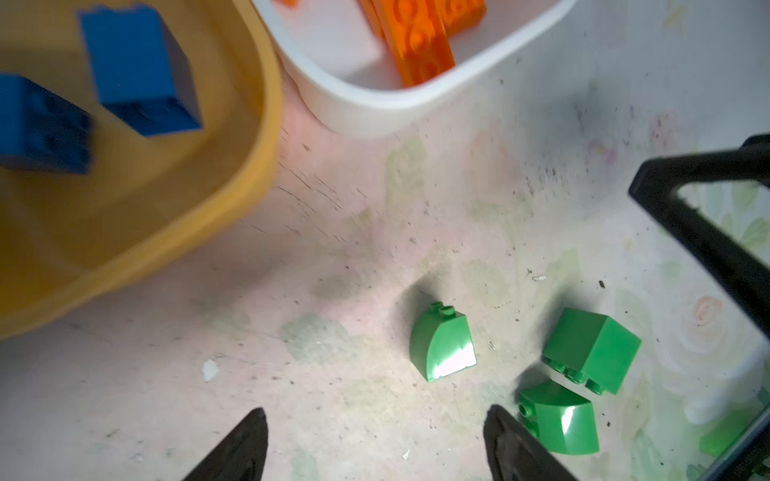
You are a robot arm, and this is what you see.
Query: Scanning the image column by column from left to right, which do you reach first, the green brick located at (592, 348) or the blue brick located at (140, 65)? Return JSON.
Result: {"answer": "the blue brick"}
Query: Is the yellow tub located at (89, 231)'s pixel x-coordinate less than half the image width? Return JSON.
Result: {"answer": "yes"}
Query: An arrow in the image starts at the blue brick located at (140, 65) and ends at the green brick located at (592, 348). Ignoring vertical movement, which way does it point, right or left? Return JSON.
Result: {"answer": "right"}
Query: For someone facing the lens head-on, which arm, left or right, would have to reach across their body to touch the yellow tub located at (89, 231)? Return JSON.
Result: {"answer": "left"}
